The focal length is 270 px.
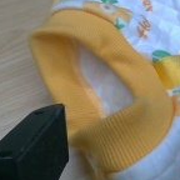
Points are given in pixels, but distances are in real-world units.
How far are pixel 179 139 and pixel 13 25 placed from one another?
0.162 meters

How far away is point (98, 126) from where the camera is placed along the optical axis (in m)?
0.116

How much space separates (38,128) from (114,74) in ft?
0.299

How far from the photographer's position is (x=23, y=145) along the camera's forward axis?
72 millimetres

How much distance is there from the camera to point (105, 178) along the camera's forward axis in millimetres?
119

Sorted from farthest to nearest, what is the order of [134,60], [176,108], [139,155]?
1. [134,60]
2. [176,108]
3. [139,155]

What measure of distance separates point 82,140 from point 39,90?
3.05 inches

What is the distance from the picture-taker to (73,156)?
0.165m

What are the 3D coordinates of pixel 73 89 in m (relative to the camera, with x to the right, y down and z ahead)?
(-0.009, 0.000, 0.166)

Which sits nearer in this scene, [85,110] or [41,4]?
[85,110]

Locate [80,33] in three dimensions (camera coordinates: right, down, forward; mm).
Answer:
(-5, -32, 161)

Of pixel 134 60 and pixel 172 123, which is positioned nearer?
pixel 172 123

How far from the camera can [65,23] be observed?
165 millimetres

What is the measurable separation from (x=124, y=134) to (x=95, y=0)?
0.340 feet

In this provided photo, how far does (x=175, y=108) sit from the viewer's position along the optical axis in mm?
132

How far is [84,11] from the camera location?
6.69 inches

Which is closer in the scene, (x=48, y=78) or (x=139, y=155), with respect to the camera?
(x=139, y=155)

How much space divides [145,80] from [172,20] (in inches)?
2.87

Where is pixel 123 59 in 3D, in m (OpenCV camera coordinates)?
(0.020, -0.018, 0.160)

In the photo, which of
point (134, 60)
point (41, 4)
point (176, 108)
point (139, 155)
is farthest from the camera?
point (41, 4)

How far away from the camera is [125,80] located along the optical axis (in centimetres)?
15.3

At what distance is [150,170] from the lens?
107 millimetres
